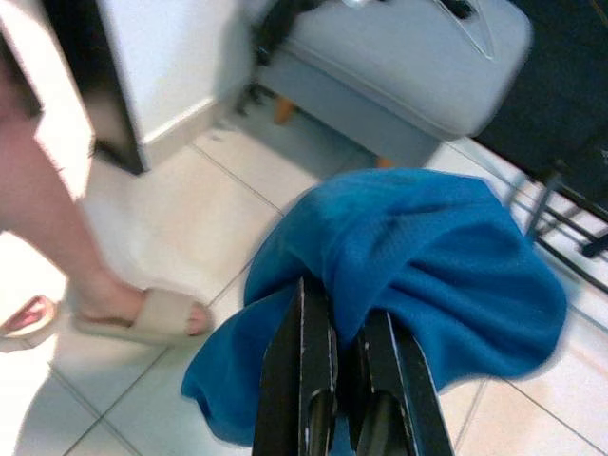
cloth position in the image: (418, 266)
